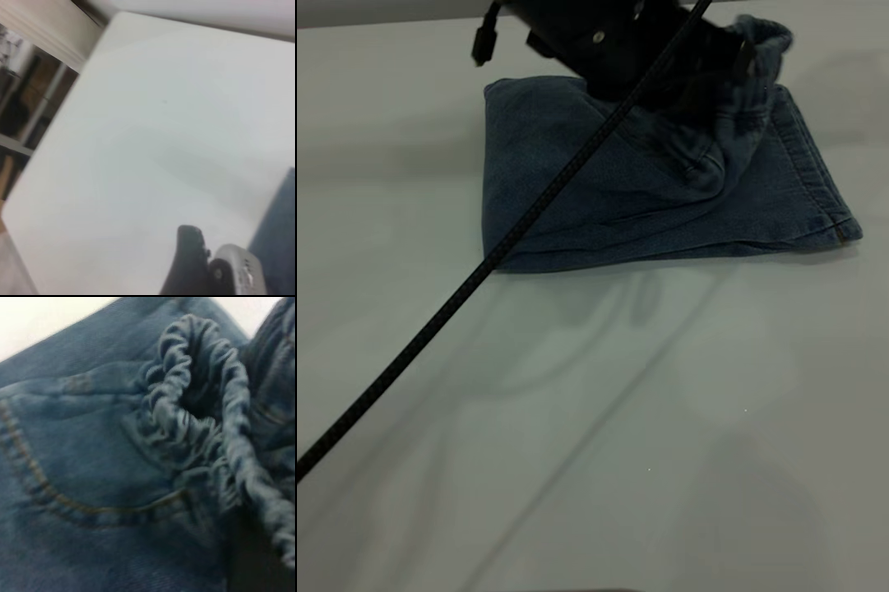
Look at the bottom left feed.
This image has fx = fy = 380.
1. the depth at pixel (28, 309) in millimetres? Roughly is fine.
347mm.
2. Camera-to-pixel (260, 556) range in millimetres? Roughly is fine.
95mm.
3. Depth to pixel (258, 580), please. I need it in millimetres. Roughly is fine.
85mm.
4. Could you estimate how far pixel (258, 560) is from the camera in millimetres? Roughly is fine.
93mm.
